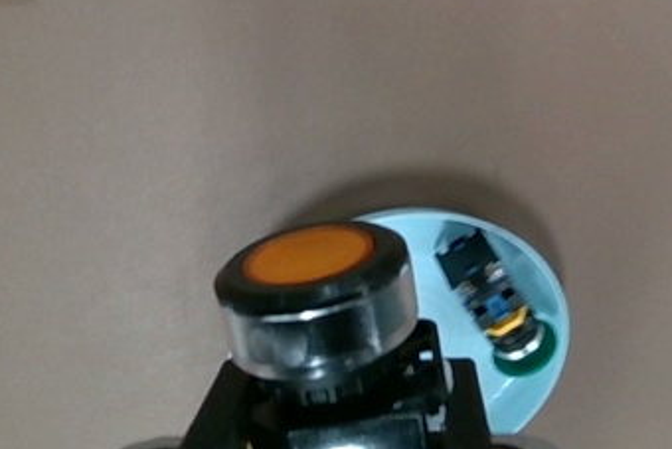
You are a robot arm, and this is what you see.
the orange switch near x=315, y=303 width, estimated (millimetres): 35
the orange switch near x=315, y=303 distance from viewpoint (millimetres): 129
